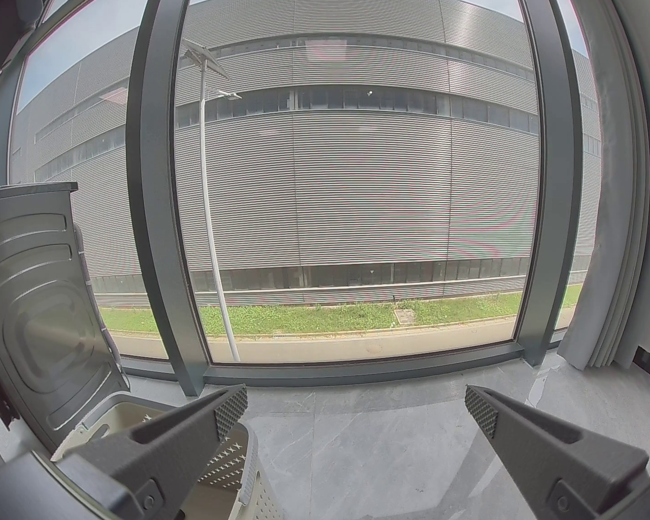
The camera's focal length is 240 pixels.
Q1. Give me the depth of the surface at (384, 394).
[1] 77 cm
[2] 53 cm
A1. [1]

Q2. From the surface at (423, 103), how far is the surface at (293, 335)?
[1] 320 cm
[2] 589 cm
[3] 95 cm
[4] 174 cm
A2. [3]

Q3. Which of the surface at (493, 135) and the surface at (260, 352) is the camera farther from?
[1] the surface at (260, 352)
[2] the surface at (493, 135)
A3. [1]

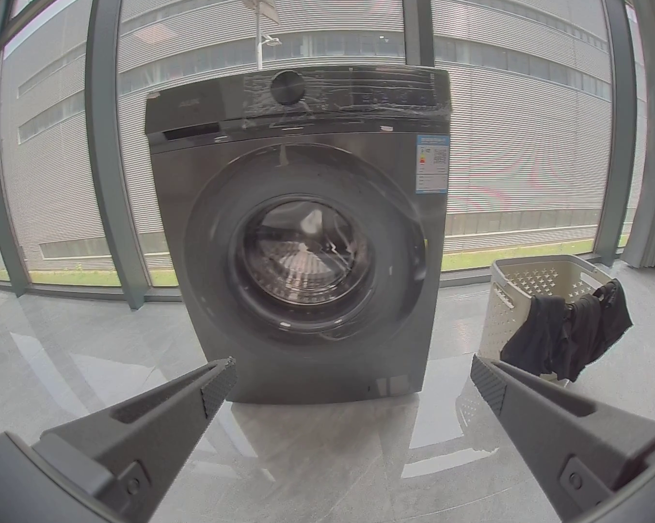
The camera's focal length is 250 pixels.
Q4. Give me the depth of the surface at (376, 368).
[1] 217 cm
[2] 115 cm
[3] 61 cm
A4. [3]

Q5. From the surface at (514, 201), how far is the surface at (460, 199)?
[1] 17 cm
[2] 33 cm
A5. [2]

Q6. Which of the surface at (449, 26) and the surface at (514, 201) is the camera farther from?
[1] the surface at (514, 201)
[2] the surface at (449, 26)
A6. [1]

